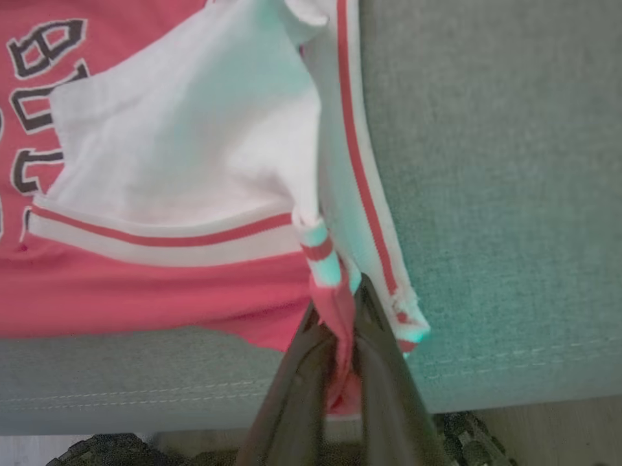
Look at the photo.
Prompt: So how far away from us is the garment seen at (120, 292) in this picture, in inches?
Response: 6.0

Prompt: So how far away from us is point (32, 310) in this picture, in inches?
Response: 6.5

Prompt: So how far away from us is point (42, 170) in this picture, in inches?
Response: 6.6

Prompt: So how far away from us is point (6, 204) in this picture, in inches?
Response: 6.8

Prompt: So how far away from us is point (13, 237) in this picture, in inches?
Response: 6.8

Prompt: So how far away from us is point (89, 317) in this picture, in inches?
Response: 6.2

